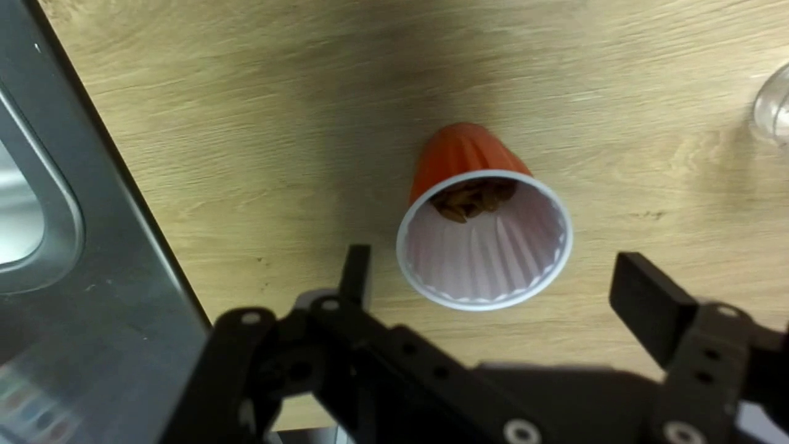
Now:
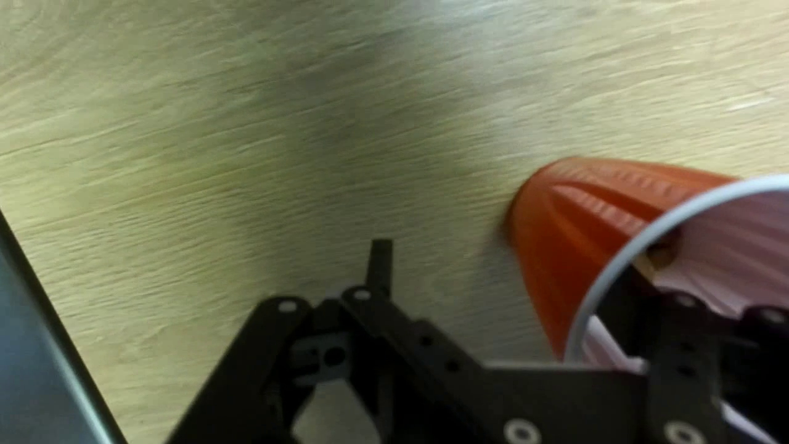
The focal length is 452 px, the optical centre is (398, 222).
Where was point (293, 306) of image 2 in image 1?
on the gripper
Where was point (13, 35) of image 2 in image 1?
[108, 19]
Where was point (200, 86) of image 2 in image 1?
[224, 59]
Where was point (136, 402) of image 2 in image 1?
[186, 246]
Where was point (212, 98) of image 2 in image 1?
[232, 67]
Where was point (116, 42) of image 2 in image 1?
[171, 28]
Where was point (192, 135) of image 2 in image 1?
[219, 89]
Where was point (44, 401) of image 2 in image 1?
[131, 240]
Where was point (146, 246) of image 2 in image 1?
[191, 154]
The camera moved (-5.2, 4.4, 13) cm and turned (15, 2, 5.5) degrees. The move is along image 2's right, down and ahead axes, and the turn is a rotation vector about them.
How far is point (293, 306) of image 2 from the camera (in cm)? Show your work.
Match in image 1: it moves with the camera, so can't triangulate
Estimated depth ≈ 11.2 cm
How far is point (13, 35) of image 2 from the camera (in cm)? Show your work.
Match in image 1: (108, 19)
Lens distortion: small
Corrected for the turn = (108, 19) rotated by (-15, -2, -5.5) degrees = (95, 173)
Parallax in y = 173 - 35 = 138 px
Pixels from centre = 173 - 222 = -49 px
Depth = (focal length * move down - pixels from centre * move ahead) / parallax = (452 * 4.4 - (-49) * 13) / 138 = (1988.8 - (-637)) / 138 = 2625.8 / 138 = 19.0 cm
